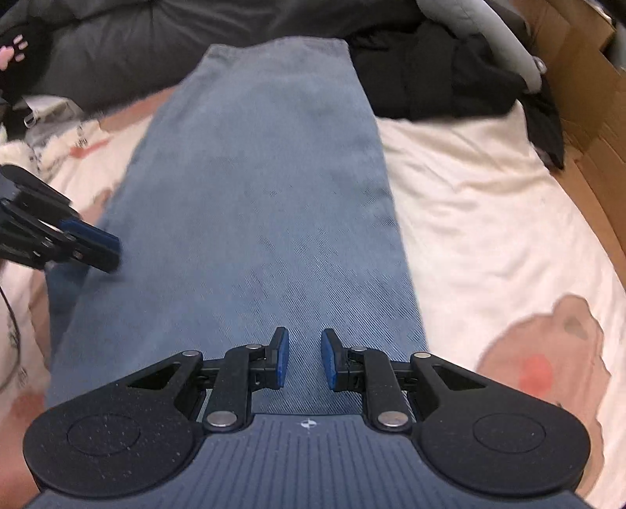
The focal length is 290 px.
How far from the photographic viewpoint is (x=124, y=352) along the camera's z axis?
173 millimetres

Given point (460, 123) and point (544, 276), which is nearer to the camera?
point (544, 276)

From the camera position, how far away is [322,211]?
0.210m

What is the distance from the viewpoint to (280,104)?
0.260m

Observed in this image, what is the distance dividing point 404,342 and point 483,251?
116 millimetres

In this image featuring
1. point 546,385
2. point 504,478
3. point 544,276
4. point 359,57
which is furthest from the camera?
point 359,57

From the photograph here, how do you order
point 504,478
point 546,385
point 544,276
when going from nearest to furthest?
point 504,478 → point 546,385 → point 544,276

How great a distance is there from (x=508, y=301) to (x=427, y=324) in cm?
7.5

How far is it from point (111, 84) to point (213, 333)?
526 millimetres

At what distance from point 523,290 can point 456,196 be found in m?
0.103

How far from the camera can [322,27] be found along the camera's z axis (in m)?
0.352

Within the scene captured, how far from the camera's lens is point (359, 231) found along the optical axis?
0.201m

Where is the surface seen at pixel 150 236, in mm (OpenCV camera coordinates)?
(-135, -25, 212)

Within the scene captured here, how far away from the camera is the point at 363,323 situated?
0.175 meters

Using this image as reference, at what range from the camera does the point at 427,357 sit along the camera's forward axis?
0.278 feet

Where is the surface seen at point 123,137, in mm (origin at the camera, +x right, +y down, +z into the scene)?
(-283, -194, 333)

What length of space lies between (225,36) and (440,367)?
0.549m

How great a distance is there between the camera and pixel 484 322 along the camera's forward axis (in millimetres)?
187

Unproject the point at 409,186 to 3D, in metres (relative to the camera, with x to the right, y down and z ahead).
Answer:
(0.087, -0.073, 0.243)

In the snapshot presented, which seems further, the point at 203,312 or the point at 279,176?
the point at 279,176

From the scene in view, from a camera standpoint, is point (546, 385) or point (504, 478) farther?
point (546, 385)

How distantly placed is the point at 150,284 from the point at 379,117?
280mm

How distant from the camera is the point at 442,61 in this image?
0.805 feet
